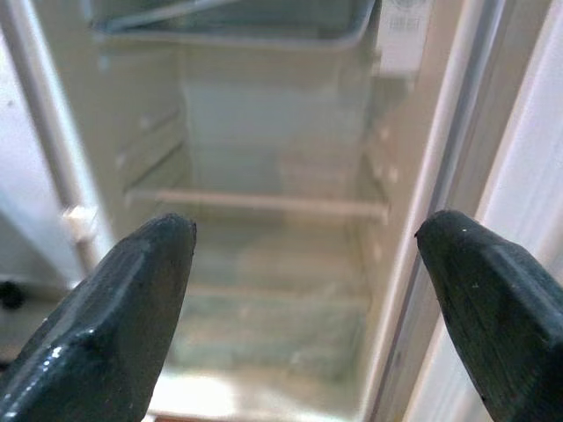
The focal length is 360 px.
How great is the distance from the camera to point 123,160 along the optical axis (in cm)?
52.2

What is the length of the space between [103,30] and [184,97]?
0.766 feet

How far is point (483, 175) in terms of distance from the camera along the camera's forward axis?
0.871 feet

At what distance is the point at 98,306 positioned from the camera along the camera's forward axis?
0.060m

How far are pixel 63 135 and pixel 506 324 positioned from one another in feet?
1.502

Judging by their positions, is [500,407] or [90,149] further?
[90,149]

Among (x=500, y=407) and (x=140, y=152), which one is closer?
(x=500, y=407)

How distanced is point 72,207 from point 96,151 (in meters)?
0.078

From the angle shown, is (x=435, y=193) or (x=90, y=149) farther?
(x=90, y=149)

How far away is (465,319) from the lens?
0.079m

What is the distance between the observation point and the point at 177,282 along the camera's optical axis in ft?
0.286

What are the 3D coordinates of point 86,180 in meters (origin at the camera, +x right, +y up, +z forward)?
(-0.246, 0.031, 0.442)

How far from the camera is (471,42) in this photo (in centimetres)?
25.4

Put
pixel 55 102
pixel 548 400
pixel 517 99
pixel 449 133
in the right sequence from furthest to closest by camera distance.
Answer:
pixel 55 102 → pixel 449 133 → pixel 517 99 → pixel 548 400

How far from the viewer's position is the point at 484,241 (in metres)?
0.075

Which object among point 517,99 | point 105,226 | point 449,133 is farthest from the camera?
point 105,226

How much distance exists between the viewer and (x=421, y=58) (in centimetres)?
31.0

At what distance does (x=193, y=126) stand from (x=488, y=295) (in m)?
0.623

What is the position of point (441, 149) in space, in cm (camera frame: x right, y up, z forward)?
(13.1, 4.7, 29.7)

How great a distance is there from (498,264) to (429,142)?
0.844ft

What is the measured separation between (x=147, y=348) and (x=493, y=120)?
0.881ft

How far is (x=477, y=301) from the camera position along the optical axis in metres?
0.074

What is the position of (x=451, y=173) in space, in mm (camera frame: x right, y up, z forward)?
(143, 27, 303)
